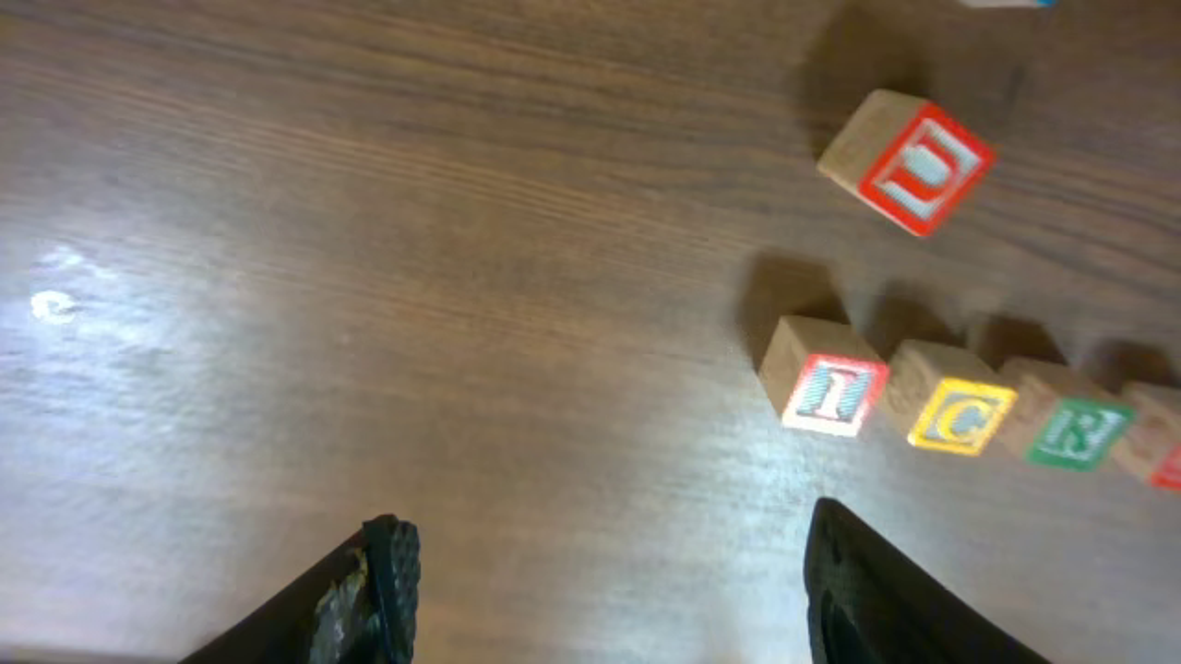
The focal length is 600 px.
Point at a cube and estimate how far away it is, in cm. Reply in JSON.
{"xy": [1067, 421], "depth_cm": 21.7}
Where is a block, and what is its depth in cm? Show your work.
Location: (905, 157)
Endpoints: (852, 118), (959, 201)
Apparent size = √((959 - 852)² + (201 - 118)²) = 135 px
Physical size ≈ 4.1 cm
Distance = focal length × physical size / apparent size = 600 × 4.1 / 135 = 18.2 cm
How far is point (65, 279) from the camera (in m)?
0.21
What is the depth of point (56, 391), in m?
0.23
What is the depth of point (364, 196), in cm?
20.0
